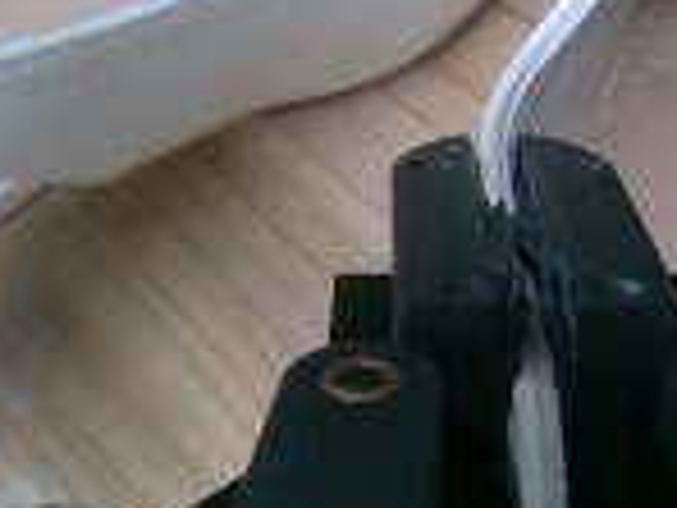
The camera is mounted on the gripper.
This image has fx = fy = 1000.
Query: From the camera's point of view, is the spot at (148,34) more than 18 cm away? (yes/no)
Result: no
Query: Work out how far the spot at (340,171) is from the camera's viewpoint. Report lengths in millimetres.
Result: 166
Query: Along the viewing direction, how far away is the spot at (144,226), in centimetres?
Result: 18.0
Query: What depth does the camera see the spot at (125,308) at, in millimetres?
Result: 178
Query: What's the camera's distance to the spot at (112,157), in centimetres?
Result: 13.4
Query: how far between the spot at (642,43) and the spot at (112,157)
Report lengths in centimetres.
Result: 7.8
